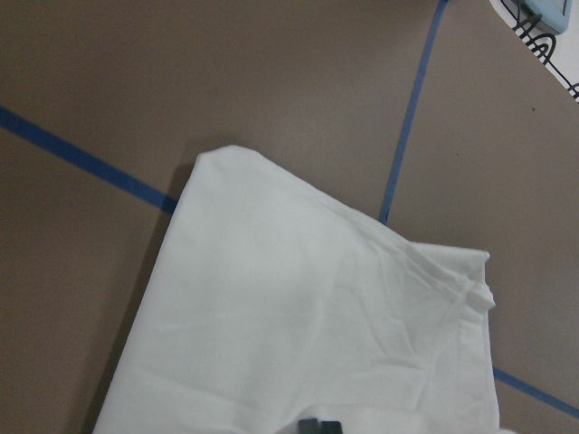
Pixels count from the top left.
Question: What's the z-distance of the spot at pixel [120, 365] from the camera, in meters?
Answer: 0.242 meters

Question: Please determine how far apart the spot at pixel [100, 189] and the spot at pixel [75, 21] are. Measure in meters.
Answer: 0.106 meters

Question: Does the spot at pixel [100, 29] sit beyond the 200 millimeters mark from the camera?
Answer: Yep

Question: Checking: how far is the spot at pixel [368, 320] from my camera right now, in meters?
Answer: 0.341 meters

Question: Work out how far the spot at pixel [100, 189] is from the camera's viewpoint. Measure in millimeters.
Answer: 249 millimeters

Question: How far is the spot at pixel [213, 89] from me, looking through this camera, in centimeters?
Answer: 30.0 centimeters

